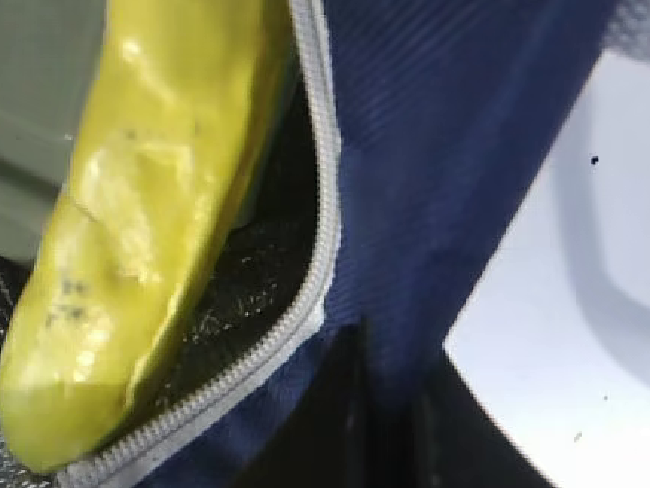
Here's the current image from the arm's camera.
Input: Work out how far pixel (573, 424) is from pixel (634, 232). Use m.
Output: 0.059 m.
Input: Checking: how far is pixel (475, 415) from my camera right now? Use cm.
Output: 8.8 cm.
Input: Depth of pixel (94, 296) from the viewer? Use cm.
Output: 14.6 cm.
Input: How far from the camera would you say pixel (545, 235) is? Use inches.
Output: 7.9 in.
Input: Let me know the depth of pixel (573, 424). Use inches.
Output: 8.2 in.
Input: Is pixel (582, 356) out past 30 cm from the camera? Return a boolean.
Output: False
